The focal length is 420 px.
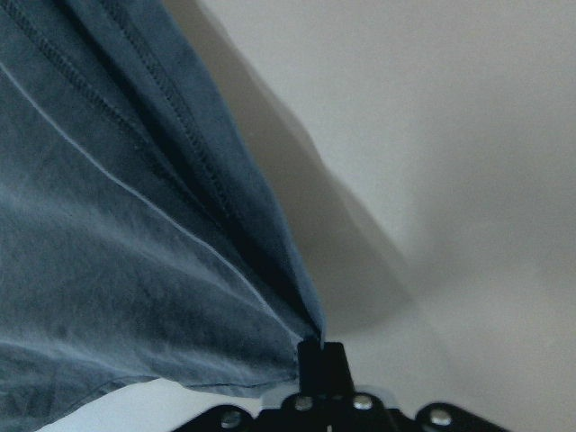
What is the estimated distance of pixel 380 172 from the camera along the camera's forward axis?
0.156m

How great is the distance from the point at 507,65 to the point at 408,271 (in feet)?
0.266

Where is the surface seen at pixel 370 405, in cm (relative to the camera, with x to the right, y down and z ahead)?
(2.1, 4.9, 10.6)

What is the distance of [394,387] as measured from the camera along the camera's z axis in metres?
0.186

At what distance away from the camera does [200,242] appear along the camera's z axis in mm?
170

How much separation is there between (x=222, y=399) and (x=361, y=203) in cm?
13.1

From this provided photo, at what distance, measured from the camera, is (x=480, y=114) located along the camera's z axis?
138 millimetres

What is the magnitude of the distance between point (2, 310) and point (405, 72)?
231mm

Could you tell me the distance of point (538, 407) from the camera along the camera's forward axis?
0.173 m

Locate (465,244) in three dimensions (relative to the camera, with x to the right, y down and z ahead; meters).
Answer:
(0.066, 0.011, 0.156)

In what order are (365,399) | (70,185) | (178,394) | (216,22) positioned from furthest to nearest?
(178,394)
(70,185)
(216,22)
(365,399)

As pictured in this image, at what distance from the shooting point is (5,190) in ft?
0.623

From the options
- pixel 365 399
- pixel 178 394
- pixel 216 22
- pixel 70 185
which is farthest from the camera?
pixel 178 394

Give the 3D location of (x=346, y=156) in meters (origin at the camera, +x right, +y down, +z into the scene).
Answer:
(0.022, -0.022, 0.158)

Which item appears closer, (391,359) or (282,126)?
(282,126)

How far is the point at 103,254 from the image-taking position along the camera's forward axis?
19.7 centimetres

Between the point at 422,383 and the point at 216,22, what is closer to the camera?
the point at 216,22

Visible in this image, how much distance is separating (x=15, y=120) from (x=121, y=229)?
0.065 m

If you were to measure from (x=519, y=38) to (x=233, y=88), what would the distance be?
0.327ft

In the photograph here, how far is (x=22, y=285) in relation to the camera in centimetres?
21.4

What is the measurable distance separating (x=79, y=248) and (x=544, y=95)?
20.0 centimetres

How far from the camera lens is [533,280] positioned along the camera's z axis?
153mm

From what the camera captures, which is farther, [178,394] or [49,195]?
[178,394]
